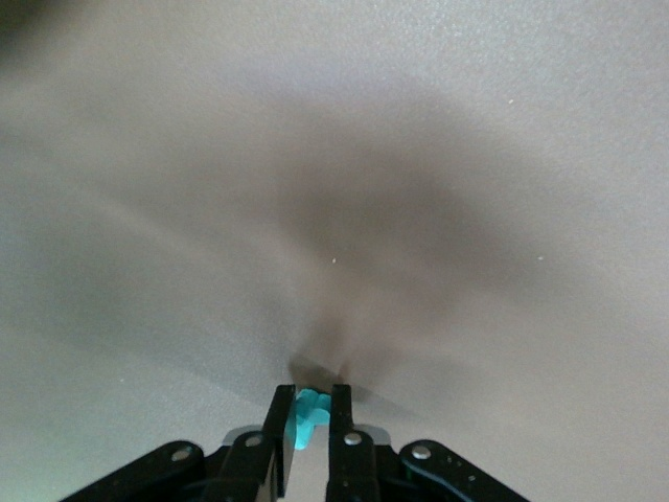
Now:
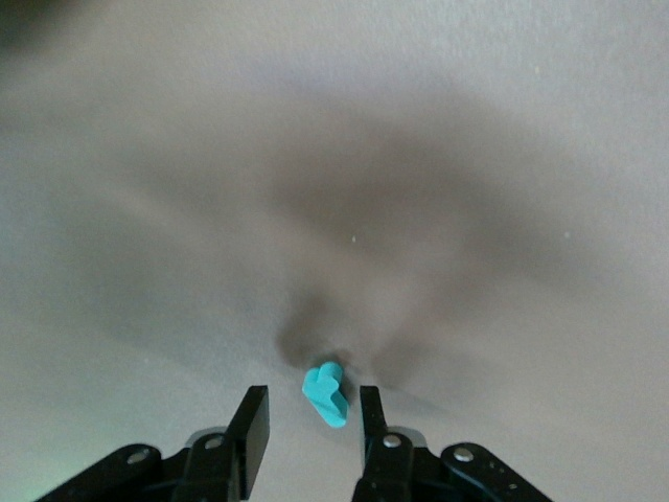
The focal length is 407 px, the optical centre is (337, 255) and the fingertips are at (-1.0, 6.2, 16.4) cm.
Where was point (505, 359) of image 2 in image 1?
[482, 369]
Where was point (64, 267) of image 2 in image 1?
[60, 276]
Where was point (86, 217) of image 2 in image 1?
[83, 225]
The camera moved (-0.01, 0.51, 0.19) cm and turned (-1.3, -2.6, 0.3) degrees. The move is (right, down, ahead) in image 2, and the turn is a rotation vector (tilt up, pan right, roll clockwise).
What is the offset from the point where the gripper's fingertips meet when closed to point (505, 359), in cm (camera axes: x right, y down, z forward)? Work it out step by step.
Match in image 1: (482, 369)
Lens distortion: small
Without the rotation = (482, 369) rotated by (1.3, 2.6, -0.3) degrees = (503, 360)
Shift in x = 503 − 505 = -2 px, too small to triangulate
Depth ≈ 14.5 cm
Right of the camera = (x − centre x) × depth ÷ focal length = (505 − 337) × 14.5 ÷ 407 = 6.0 cm
Down from the camera = (y − centre y) × depth ÷ focal length = (359 − 255) × 14.5 ÷ 407 = 3.7 cm
From the fingertips = (right, down, depth) − fingertips = (6.0, 3.7, 14.5) − (-1.0, 6.2, 16.4) = (7.0, -2.5, -1.9) cm
Between the fingers? no
